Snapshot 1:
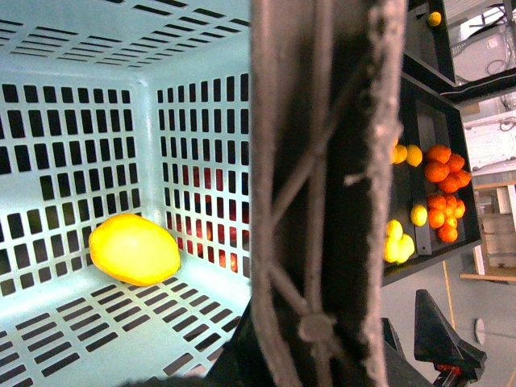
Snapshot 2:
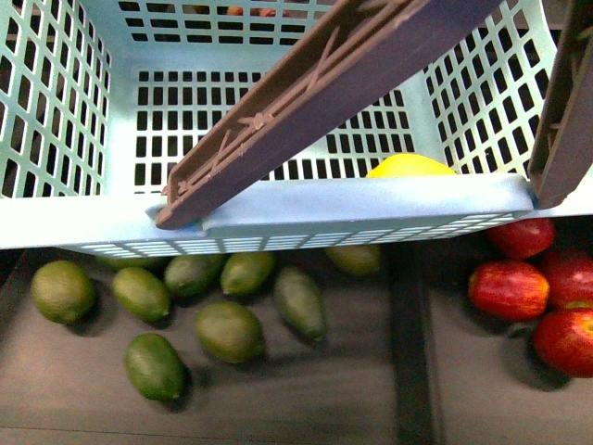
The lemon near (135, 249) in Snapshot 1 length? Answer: 8.4 cm.
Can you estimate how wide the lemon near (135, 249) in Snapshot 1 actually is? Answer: 6.0 cm.
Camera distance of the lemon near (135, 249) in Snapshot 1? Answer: 29.0 cm.
